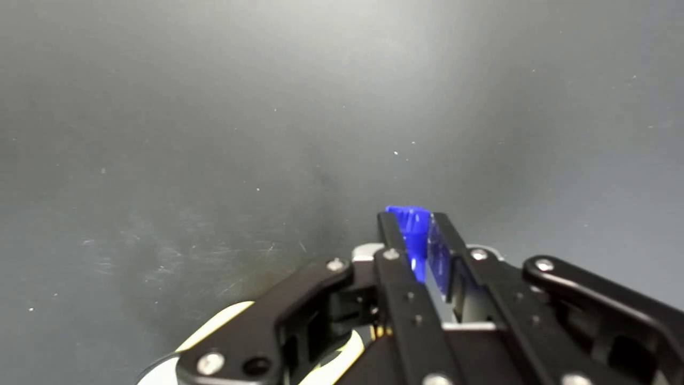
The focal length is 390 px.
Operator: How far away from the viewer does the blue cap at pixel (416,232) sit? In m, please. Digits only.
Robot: 0.170
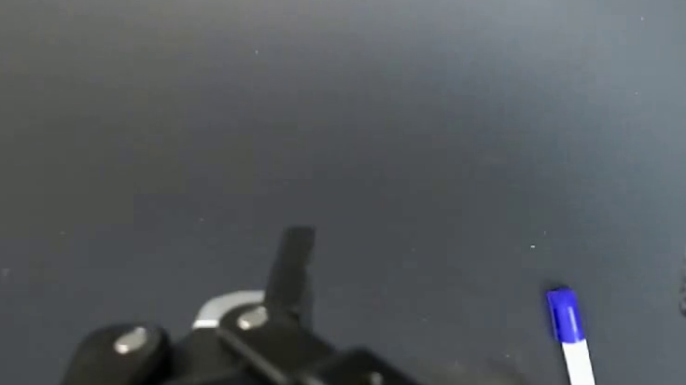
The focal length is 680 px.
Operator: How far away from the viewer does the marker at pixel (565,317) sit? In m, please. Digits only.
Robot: 0.475
